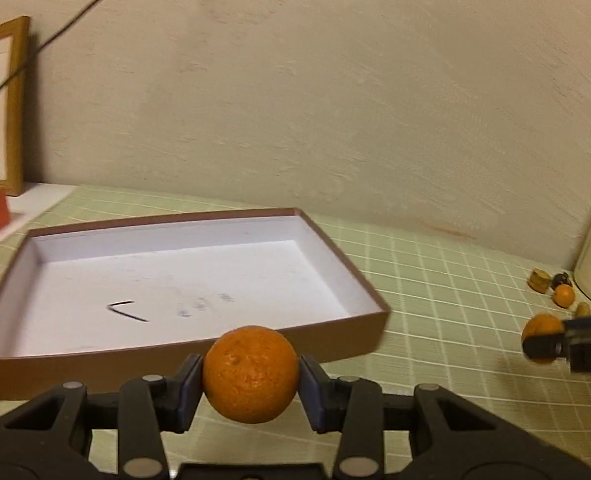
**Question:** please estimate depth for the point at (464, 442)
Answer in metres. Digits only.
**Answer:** 0.063

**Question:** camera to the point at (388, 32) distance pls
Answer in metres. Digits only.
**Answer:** 0.446

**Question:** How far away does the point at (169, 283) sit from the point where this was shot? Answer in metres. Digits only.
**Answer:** 0.350

